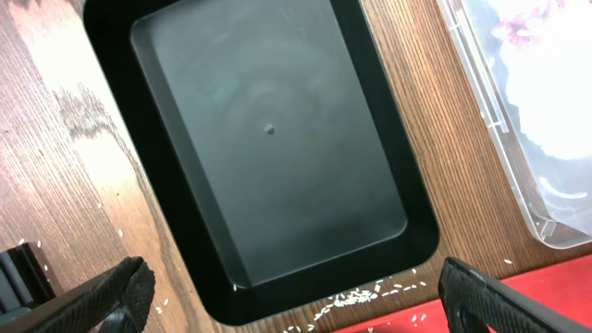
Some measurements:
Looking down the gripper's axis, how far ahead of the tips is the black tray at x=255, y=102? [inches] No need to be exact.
About 7 inches along the axis.
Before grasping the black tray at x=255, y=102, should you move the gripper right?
No
